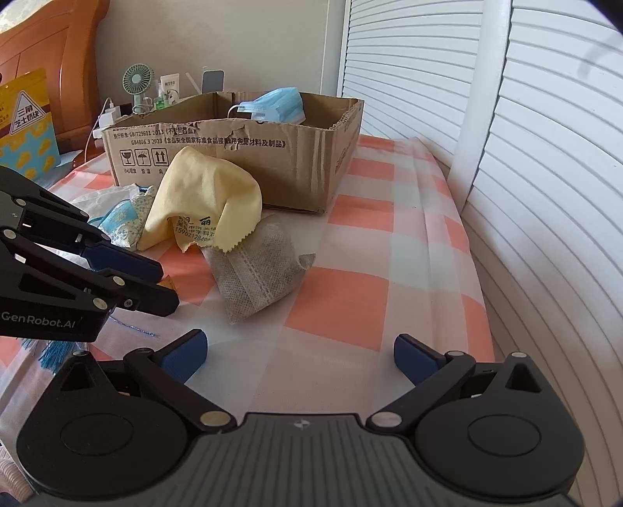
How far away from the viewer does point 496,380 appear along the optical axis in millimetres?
64

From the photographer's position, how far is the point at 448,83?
0.361m

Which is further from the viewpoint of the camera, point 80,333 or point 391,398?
point 391,398

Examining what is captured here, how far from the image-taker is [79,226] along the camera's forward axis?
12.9 centimetres

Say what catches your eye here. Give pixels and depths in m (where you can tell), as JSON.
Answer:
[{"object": "small fan", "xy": [136, 86], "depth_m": 0.648}, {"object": "grey pouch", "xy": [257, 273], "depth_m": 0.171}, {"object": "yellow packet", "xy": [27, 125]}]

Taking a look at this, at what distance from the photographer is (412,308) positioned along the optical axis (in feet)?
0.566

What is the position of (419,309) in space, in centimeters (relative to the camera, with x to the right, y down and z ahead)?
(7.4, 2.6, 17.3)

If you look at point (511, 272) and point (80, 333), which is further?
point (511, 272)

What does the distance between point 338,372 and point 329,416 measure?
0.086 meters

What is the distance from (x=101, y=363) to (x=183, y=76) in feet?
3.538

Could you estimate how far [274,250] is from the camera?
0.593 feet

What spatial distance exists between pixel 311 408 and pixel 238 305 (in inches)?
2.77

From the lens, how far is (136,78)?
63.3 centimetres

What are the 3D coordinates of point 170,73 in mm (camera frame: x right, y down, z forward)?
(-474, -693, 788)

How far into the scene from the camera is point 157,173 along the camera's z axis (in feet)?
0.844

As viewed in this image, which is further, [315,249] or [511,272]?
[511,272]

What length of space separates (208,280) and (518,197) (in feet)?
1.029

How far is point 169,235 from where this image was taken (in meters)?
0.211
